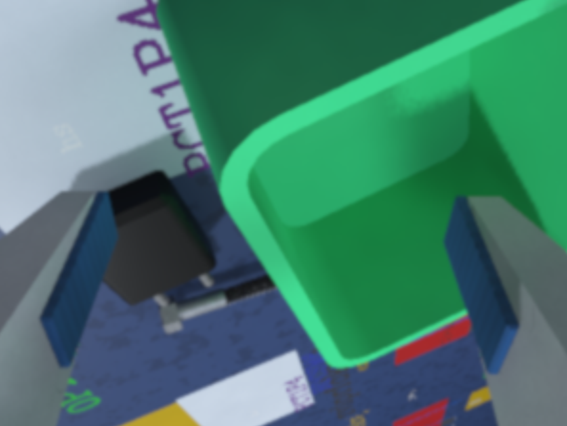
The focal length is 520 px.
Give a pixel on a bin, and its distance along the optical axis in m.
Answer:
(436,134), 0.197 m

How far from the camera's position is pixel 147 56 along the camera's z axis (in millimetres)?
133

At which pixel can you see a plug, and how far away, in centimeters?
[155,241], 16.7 centimeters

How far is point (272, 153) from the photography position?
17.4cm

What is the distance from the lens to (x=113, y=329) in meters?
0.23

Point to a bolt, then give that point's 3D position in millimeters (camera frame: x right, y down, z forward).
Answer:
[210,300], at (-30, 36, 221)

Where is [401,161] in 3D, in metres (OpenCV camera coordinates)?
(0.046, -0.020, 0.202)

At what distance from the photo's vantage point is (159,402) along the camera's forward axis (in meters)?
0.30

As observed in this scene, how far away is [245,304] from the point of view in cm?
25.1

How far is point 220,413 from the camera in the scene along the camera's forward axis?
34.6 centimetres

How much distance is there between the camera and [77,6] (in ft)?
0.39

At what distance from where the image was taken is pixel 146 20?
0.412ft

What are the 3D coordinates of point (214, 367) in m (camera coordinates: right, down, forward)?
(-0.037, 0.082, 0.291)
